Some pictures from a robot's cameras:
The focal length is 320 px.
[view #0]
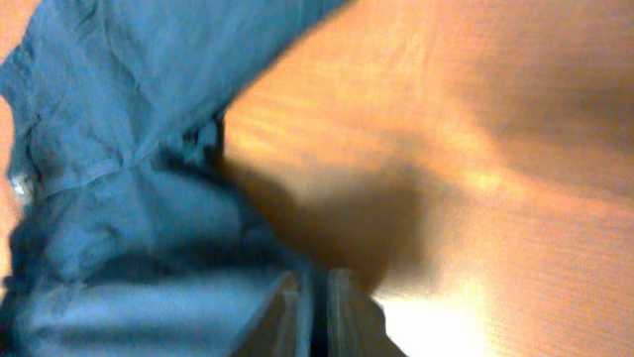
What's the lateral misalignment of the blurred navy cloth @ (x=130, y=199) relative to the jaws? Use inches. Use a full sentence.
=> The lateral shift required before the jaws line up with the blurred navy cloth @ (x=130, y=199) is 7.3 inches left.
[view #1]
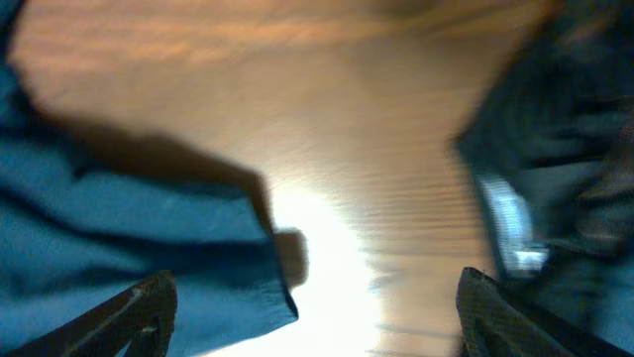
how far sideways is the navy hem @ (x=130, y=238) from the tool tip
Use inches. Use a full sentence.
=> Centering the tool tip on the navy hem @ (x=130, y=238) calls for a sideways translation of 6.1 inches left.
